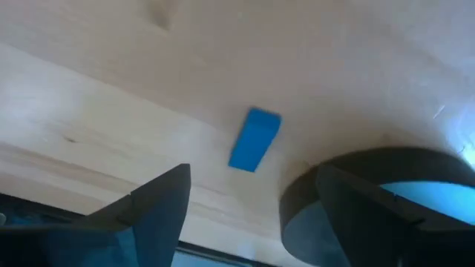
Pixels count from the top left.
Let's figure out how wide the small blue block is. Round it. Reply in plain English.
It measures about 2 centimetres.
Quick one: depth of the small blue block? Round it. Reply in plain English.
Its depth is about 16 centimetres.
